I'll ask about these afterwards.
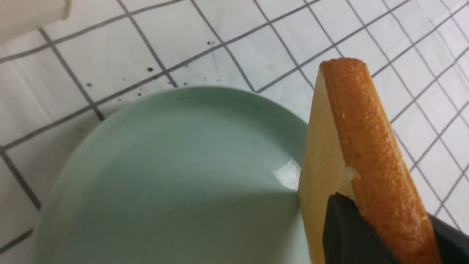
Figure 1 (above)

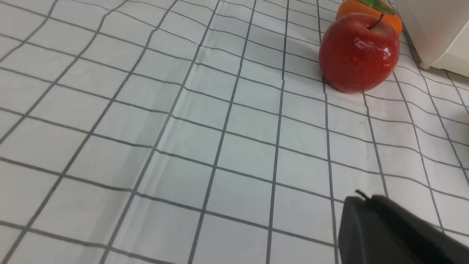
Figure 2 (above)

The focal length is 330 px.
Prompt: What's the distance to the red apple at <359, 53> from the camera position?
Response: Roughly 320 millimeters.

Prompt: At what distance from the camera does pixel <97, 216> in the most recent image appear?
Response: Roughly 194 millimeters.

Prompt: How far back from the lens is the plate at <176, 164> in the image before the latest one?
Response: Roughly 192 millimeters.

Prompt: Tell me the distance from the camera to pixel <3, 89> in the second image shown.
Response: Roughly 234 millimeters.

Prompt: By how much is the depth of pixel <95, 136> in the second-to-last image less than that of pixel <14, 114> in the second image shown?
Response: 50 millimeters.

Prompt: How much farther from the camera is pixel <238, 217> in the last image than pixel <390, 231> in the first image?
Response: 138 millimeters.

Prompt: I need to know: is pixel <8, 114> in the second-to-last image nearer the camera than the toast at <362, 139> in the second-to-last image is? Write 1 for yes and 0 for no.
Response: 0

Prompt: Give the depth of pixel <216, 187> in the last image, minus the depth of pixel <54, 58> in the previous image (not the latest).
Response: 45 millimeters.

